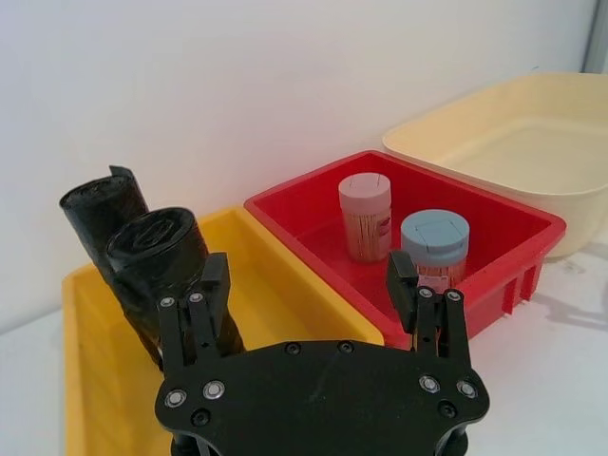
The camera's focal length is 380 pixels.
(1) Tell me how wide the pink-lidded jar at 364,192 is.
Solution: about 4.9 cm
(2) Guess the length of the pink-lidded jar at 364,192.
Solution: about 9.7 cm
